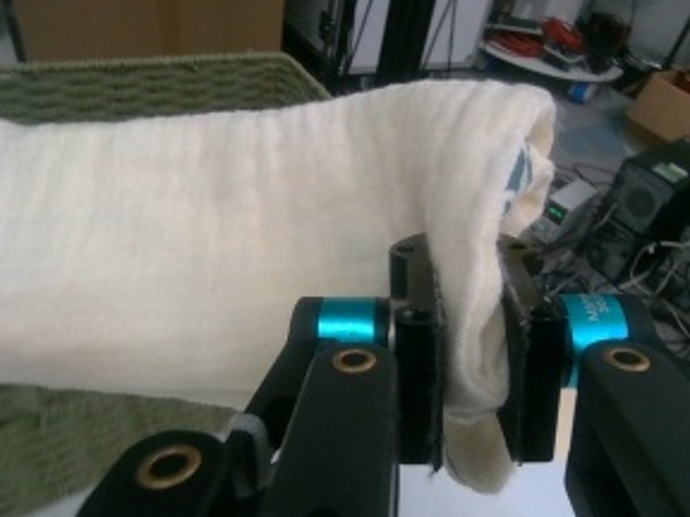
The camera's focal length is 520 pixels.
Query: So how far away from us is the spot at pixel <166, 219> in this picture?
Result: Close to 6.0 inches.
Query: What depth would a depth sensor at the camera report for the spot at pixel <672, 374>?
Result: That's 2.4 inches.
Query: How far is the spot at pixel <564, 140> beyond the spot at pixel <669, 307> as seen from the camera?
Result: My estimate is 31.2 inches.
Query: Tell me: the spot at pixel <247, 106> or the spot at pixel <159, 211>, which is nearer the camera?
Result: That's the spot at pixel <159, 211>.
